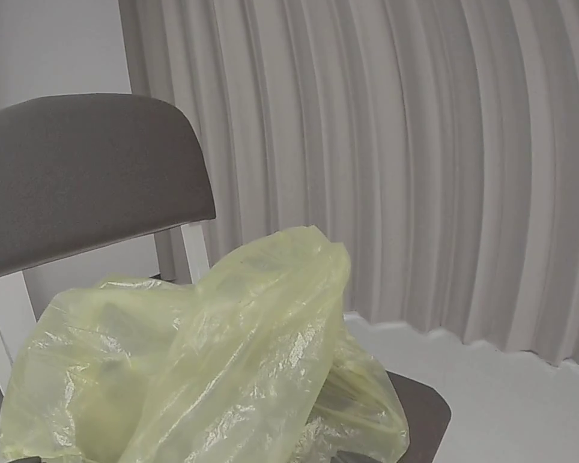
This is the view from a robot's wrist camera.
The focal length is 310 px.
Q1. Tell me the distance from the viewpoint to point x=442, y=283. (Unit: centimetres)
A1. around 128.4 cm

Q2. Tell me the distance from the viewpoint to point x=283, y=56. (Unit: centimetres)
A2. around 143.7 cm

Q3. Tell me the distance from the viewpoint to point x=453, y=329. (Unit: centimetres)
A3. around 127.6 cm

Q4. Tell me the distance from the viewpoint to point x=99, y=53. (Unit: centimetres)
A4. around 164.8 cm

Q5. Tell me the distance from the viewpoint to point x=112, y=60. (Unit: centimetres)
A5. around 172.9 cm

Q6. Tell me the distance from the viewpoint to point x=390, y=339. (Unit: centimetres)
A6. around 130.4 cm

